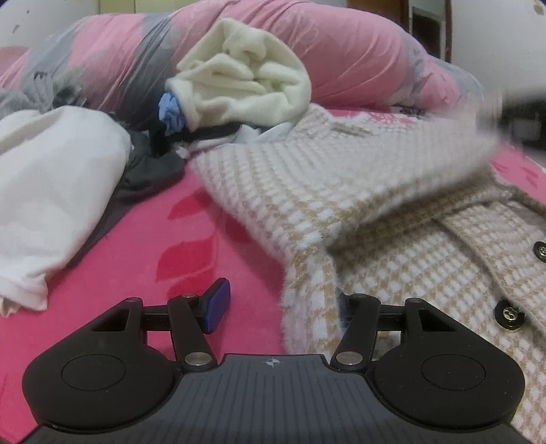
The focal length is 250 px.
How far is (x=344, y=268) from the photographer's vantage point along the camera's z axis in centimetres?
16.2

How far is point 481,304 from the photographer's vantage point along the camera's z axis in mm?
120

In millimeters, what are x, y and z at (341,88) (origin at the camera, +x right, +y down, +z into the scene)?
(150, -300, 499)

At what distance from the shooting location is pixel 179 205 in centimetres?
25.9

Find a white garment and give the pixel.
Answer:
(52, 192)

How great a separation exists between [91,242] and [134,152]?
0.13 meters

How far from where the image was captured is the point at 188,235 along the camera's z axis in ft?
0.71

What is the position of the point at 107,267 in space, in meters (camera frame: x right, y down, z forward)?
(-0.142, 0.038, 0.182)

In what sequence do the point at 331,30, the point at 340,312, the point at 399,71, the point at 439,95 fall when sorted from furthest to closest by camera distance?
the point at 439,95, the point at 399,71, the point at 331,30, the point at 340,312

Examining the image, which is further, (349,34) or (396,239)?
(349,34)

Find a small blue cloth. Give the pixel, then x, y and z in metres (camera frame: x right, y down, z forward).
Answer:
(171,113), at (-0.138, -0.146, 0.299)

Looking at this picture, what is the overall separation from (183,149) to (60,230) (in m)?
0.20

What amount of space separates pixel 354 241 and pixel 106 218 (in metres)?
0.24

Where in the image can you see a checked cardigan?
[342,192]

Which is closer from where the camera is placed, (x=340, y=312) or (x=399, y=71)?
(x=340, y=312)

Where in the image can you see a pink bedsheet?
(144, 246)

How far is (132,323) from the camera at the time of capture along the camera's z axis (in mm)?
73

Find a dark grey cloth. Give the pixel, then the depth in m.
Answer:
(151, 168), 0.276 m

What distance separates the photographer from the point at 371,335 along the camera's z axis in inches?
2.80

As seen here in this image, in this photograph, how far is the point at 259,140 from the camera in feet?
1.06

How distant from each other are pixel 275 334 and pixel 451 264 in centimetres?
13.5

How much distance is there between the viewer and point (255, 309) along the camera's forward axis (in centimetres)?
15.4
